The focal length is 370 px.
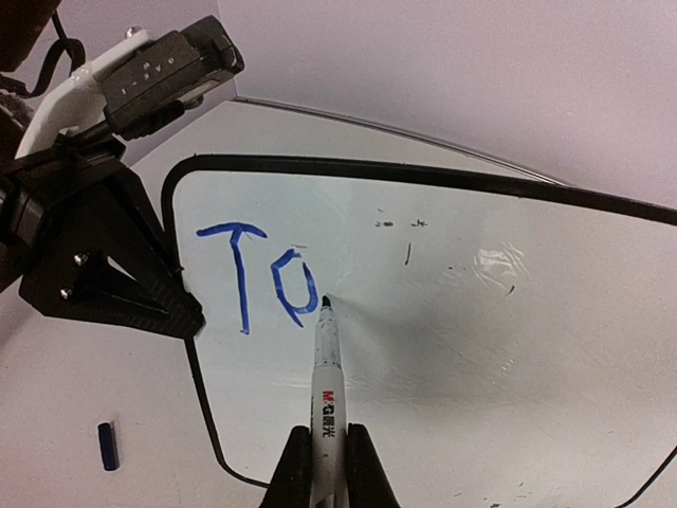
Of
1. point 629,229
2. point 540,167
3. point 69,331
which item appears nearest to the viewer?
point 629,229

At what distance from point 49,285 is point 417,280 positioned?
15.5cm

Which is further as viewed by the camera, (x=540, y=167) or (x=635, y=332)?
(x=540, y=167)

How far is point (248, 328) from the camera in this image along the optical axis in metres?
0.157

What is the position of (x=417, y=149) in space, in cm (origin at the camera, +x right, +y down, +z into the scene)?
(12.8, -15.8, 51.5)

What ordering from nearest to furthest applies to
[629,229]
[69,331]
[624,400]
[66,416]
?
1. [629,229]
2. [624,400]
3. [66,416]
4. [69,331]

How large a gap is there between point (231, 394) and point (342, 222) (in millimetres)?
113

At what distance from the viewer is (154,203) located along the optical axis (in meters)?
0.467

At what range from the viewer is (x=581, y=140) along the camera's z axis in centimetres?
41.1

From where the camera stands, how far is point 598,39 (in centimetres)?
30.9

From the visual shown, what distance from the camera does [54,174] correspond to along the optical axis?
0.109m

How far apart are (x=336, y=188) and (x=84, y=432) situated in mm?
322

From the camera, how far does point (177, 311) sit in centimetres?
15.4

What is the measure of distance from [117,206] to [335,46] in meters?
0.522

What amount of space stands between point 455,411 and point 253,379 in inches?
3.87

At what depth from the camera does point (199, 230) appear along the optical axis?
0.466 ft

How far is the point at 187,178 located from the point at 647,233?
7.17 inches

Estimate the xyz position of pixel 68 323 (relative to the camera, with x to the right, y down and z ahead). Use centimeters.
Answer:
(-29.9, 7.6, 33.6)

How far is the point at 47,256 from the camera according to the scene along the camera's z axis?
0.121 m

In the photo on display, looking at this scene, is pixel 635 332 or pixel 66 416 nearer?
pixel 635 332

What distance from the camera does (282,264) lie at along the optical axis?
140 millimetres

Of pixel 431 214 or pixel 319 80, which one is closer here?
pixel 431 214

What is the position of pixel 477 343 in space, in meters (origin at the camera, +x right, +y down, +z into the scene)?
(0.060, 0.035, 0.137)
